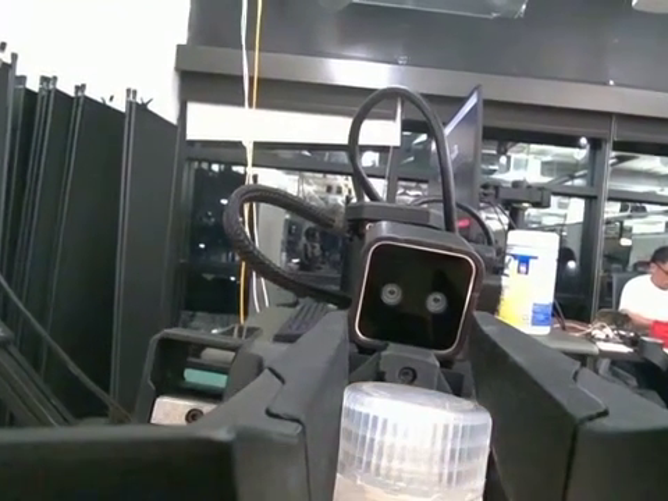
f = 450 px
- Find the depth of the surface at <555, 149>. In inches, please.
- Approximately 130.4 in.
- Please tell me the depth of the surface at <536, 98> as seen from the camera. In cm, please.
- Approximately 318.8 cm.
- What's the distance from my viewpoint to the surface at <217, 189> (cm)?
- Approximately 344.9 cm.
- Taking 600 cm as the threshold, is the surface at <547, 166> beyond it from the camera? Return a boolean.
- False
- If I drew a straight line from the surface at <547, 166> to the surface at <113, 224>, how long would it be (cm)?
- Approximately 297.3 cm.
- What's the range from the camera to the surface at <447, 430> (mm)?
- Approximately 89 mm.
